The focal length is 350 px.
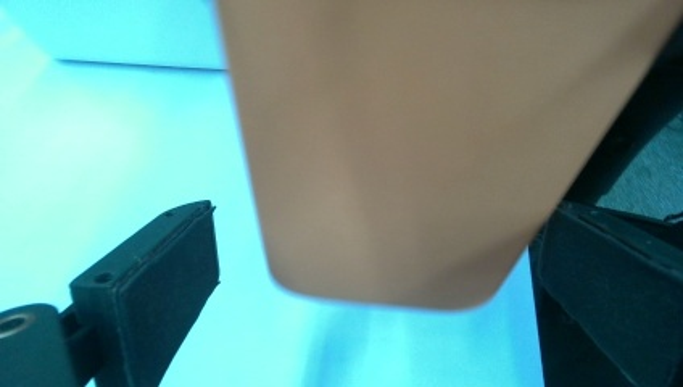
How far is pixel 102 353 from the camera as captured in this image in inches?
2.39

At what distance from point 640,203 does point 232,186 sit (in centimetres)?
113.1

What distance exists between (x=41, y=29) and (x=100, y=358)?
307 mm

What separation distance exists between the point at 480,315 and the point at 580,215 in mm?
112

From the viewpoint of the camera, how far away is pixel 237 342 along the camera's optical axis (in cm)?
17.1

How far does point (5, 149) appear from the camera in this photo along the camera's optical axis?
241mm

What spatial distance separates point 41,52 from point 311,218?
0.345 meters

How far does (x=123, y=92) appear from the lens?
10.56 inches

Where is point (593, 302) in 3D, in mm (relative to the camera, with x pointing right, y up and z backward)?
(54, -23, -75)

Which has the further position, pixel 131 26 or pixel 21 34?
pixel 21 34

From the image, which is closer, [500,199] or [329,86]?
[329,86]

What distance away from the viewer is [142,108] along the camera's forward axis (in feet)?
0.846

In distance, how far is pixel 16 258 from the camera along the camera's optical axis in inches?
7.78

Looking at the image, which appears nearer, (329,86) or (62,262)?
(329,86)

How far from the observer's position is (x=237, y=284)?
0.186 m

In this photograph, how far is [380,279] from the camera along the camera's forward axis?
10.2cm

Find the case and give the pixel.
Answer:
(418,152)

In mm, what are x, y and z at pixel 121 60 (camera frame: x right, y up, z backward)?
(-175, 106, -275)
